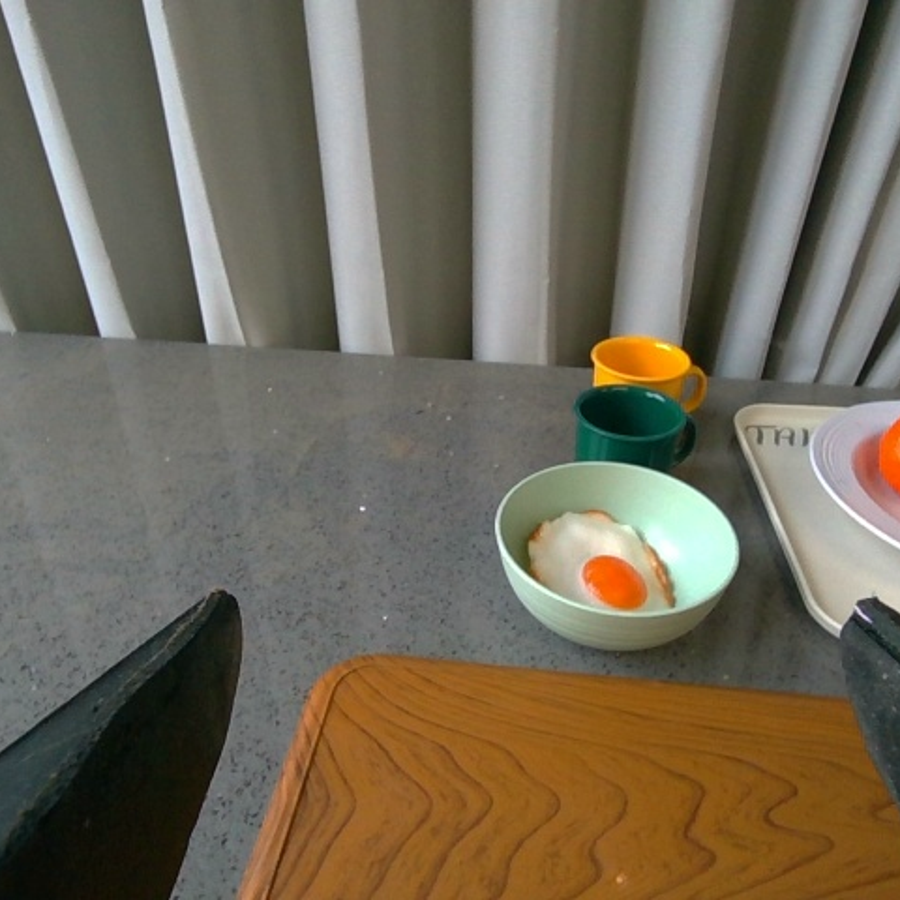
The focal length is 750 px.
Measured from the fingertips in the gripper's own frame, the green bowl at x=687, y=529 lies 12 centimetres to the right, 18 centimetres down and 28 centimetres forward.
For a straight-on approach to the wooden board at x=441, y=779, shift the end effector 2 centimetres to the left and 21 centimetres down.
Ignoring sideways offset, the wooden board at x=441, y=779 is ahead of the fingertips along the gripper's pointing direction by 13 centimetres.
